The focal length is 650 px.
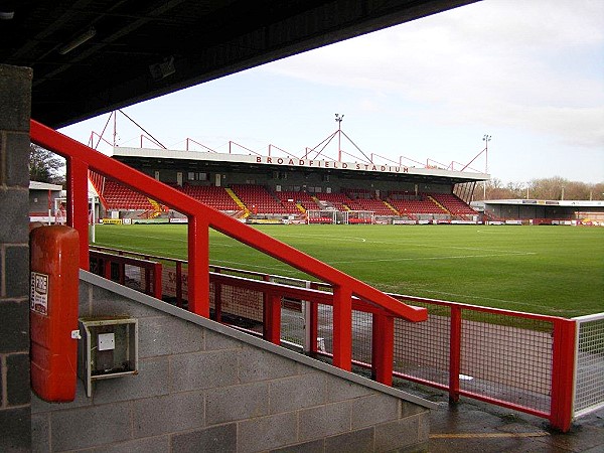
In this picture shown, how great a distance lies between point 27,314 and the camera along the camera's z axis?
112 inches

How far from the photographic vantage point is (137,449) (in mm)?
3672

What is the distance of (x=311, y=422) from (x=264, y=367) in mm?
558

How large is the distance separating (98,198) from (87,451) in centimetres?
5726

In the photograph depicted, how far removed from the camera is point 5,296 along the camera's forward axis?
110 inches

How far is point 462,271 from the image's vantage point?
2134 centimetres

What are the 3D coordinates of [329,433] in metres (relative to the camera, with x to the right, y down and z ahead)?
(0.19, 1.42, 4.45)

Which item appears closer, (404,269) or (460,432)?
(460,432)

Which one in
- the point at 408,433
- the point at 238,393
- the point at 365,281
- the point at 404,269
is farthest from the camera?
the point at 404,269

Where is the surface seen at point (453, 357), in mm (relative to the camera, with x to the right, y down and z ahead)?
(1536, 1332, 6582)

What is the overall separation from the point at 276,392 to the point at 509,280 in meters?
15.9

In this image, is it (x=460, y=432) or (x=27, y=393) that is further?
(x=460, y=432)

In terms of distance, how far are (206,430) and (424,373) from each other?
12.7ft

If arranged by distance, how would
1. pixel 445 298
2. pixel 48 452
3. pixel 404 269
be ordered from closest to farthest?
pixel 48 452
pixel 445 298
pixel 404 269

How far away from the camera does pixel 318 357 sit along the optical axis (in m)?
7.93

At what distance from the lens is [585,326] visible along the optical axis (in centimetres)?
626

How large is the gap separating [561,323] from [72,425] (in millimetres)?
4152

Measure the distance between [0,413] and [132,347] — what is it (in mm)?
890

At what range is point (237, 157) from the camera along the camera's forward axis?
68.9 m

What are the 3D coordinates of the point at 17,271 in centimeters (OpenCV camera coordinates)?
(-124, 19, 282)

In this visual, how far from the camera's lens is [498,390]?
263 inches

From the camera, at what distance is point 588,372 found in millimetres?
6410

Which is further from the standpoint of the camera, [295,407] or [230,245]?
[230,245]
